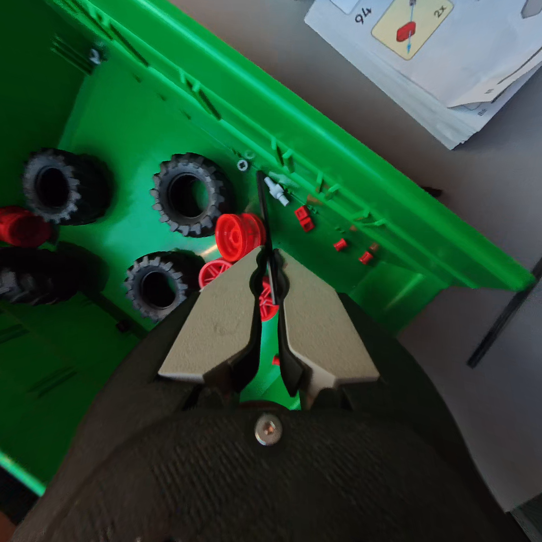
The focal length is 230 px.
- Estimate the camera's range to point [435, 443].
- About 5.1 centimetres from the camera.
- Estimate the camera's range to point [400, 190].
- About 6.6 centimetres from the camera.
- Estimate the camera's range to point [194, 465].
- About 4.5 centimetres from the camera.
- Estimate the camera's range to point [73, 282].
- About 18.4 centimetres from the camera.
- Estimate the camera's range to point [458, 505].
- About 4.0 centimetres from the camera.
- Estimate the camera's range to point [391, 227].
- About 8.9 centimetres from the camera.
